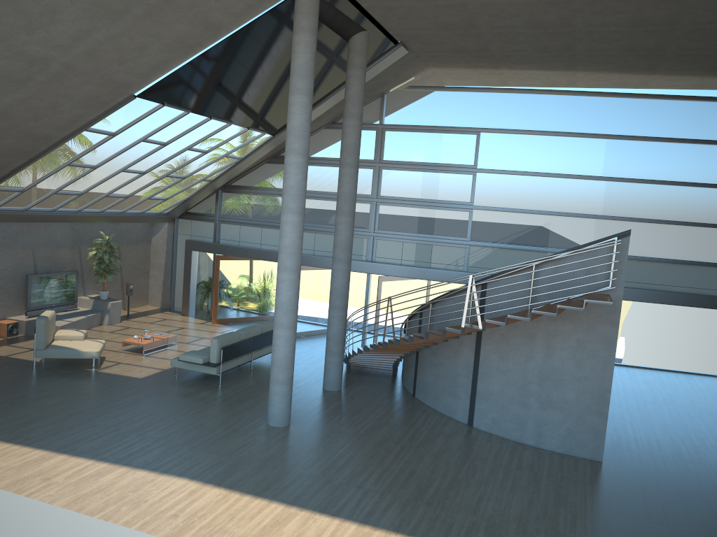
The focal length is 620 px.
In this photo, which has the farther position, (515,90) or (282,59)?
(515,90)

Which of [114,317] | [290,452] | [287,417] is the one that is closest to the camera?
[290,452]

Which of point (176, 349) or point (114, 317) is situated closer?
point (176, 349)

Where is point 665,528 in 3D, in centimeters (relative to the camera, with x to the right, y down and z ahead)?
(380, 323, 768)

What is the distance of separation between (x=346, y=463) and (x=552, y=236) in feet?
27.6

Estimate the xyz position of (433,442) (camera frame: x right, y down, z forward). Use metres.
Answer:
(1.19, 2.79, 9.93)

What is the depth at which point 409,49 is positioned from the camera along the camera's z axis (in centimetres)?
1342

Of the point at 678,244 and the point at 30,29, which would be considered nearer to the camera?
the point at 30,29

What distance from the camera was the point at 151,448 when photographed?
8861mm

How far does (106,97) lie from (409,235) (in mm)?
7901

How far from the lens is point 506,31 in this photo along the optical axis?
37.9 ft

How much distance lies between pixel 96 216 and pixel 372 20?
8.70 meters

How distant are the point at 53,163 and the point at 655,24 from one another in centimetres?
1113

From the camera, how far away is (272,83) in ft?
40.2

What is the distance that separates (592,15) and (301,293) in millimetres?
9722

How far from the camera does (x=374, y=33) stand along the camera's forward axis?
11.9m

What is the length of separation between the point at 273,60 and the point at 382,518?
26.3ft

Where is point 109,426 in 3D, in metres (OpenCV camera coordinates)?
(-3.82, 2.44, 9.54)

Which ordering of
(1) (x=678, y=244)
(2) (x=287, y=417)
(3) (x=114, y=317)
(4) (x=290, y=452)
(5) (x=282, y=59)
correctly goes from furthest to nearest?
(3) (x=114, y=317) → (1) (x=678, y=244) → (5) (x=282, y=59) → (2) (x=287, y=417) → (4) (x=290, y=452)

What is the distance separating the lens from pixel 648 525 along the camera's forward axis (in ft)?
25.4

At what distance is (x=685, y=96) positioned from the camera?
13979 millimetres

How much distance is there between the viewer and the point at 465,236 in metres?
15.3

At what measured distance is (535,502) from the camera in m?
8.12
